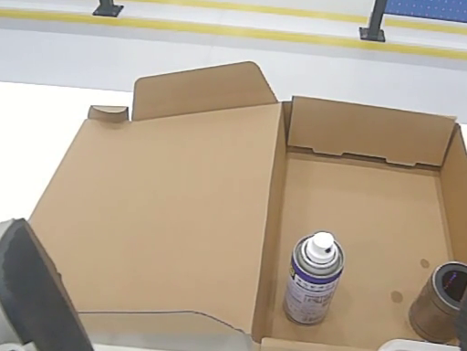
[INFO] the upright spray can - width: 4.0cm
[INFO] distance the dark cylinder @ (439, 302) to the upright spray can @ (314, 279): 11.7cm
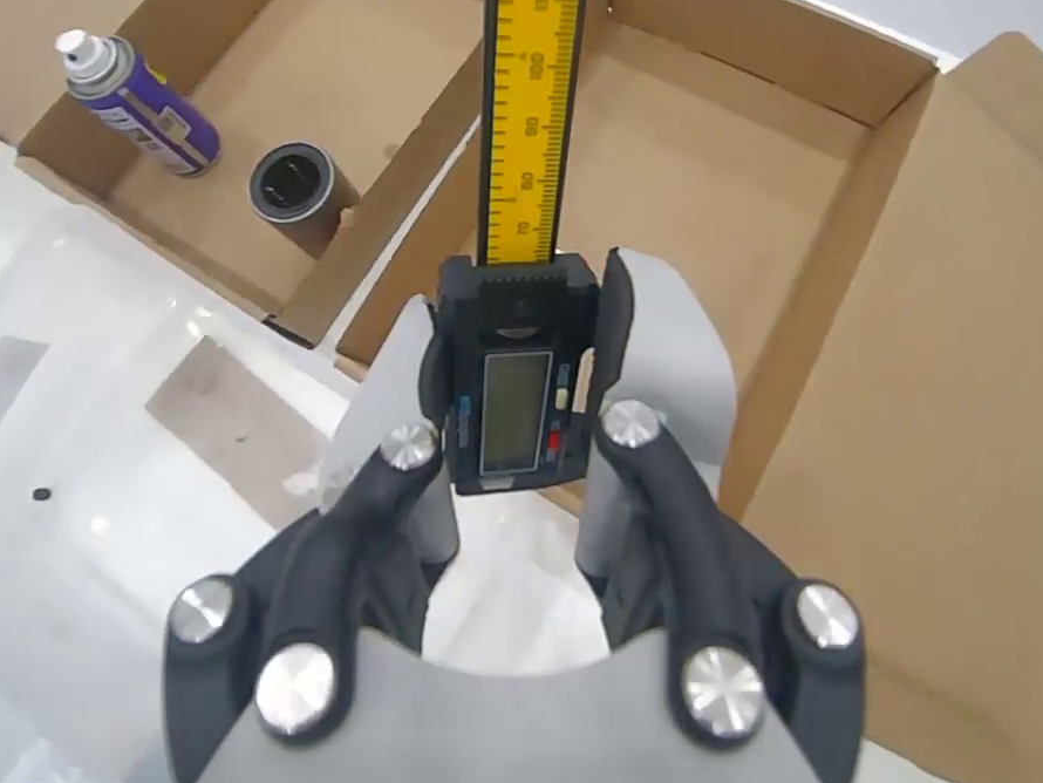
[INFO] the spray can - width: 4.4cm
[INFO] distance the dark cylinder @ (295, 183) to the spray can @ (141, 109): 10.3cm
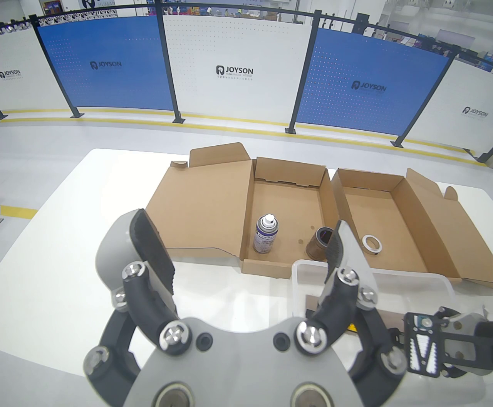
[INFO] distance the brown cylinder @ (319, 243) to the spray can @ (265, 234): 11.5cm
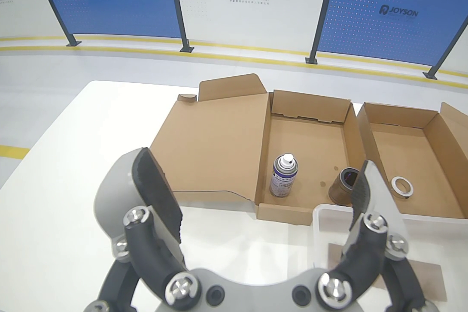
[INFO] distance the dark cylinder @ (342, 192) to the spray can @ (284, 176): 12.5cm
